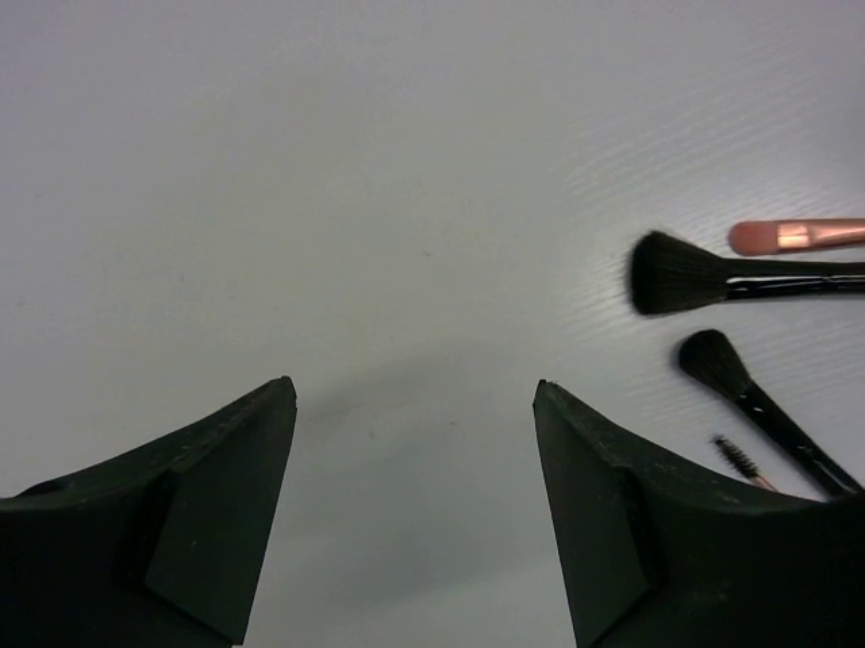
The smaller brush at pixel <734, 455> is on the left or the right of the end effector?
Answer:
right
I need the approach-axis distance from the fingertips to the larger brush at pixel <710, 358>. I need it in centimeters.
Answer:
5.5
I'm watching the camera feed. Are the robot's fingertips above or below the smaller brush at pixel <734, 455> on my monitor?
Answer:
above
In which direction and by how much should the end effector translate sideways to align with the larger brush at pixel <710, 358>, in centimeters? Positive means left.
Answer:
-12.7
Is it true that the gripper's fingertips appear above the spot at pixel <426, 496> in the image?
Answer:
yes
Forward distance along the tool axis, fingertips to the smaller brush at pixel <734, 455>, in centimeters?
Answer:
2.3
